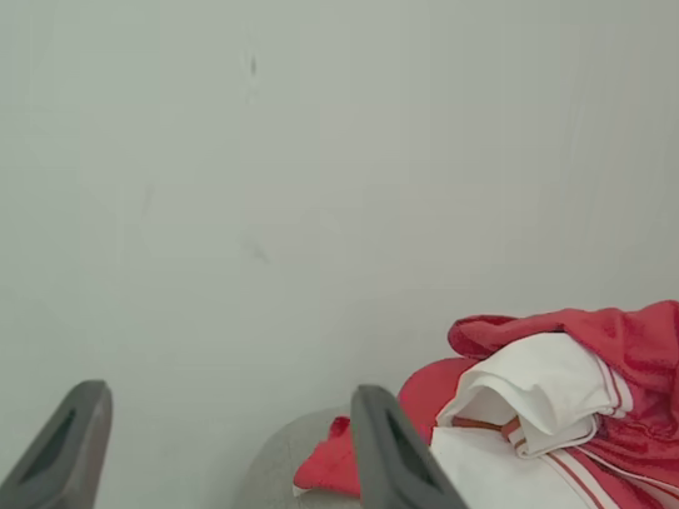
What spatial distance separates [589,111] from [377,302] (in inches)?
10.27

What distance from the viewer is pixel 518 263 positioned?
658 millimetres

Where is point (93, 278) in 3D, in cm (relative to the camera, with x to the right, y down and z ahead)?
(-24.0, 2.0, 56.7)

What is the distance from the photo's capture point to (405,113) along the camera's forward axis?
59.6 centimetres

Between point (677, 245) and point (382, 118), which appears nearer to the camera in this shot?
point (382, 118)

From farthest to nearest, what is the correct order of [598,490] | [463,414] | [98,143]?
[98,143] → [463,414] → [598,490]

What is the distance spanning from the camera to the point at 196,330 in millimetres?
604

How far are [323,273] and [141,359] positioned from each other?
20.6 centimetres

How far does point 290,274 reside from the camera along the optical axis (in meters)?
0.611

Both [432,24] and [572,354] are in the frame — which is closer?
[572,354]

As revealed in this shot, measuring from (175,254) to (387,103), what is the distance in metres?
0.238

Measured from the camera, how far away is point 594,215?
0.661 metres

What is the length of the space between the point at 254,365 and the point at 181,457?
138mm

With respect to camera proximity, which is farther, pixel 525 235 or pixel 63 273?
pixel 525 235

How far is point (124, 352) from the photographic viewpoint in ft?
1.943

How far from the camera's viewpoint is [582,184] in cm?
65.0

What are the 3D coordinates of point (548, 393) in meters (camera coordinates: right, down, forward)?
(0.109, 0.074, 0.332)

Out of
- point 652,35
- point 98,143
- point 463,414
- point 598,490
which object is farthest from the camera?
point 652,35

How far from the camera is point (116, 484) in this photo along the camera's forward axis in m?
0.626

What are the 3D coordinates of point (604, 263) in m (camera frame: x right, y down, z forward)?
(0.268, 0.012, 0.678)

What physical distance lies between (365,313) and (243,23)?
0.961ft

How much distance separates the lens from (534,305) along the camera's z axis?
2.209 feet

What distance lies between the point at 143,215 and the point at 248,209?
0.326 feet
